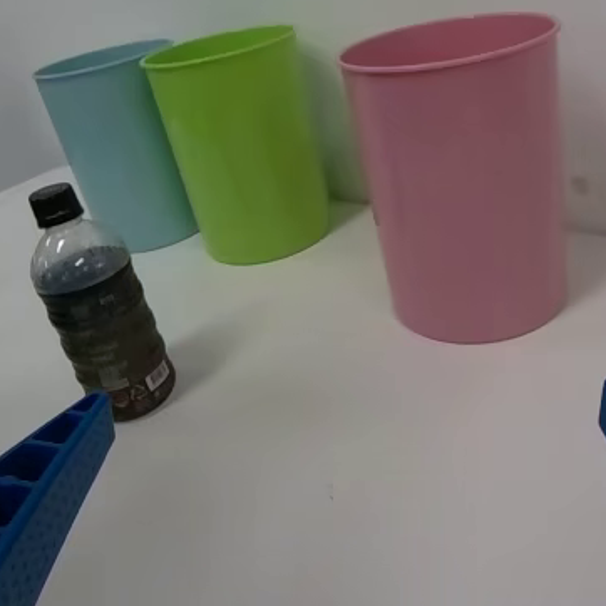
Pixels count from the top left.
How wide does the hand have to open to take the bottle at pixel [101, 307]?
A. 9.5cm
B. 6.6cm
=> B
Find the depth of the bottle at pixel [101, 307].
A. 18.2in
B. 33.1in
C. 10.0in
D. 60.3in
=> A
